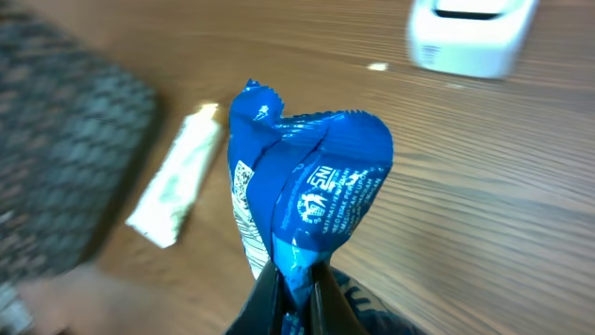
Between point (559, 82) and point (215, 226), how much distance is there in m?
0.419

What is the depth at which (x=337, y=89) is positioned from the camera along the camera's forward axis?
1.273 ft

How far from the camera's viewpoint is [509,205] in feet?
0.906

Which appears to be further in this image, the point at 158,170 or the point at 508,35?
the point at 158,170

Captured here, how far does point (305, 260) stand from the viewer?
0.266 ft

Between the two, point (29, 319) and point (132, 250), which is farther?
point (29, 319)

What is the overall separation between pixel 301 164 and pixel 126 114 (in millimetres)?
460

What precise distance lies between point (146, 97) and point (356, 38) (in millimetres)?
332

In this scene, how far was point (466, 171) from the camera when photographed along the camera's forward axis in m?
0.299

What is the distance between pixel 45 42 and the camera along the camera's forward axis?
350 millimetres

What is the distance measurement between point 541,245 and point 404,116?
6.79 inches

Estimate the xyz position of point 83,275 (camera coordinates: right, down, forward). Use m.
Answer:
(-0.389, 0.196, 0.550)

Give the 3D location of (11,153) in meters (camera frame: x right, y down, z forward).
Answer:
(-0.340, -0.017, 0.359)

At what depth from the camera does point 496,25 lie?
25.7 centimetres

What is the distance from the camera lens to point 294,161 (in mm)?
84

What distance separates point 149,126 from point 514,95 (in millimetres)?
495

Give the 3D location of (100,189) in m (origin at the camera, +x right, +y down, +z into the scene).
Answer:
(-0.307, 0.034, 0.471)

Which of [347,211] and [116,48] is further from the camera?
[116,48]

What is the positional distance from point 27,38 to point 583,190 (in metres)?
0.569

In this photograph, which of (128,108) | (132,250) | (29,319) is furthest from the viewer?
(29,319)

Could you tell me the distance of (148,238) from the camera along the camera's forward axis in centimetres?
49.0

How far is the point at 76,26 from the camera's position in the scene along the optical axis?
81.0 cm

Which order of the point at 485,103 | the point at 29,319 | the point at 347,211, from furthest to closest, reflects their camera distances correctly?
1. the point at 29,319
2. the point at 485,103
3. the point at 347,211
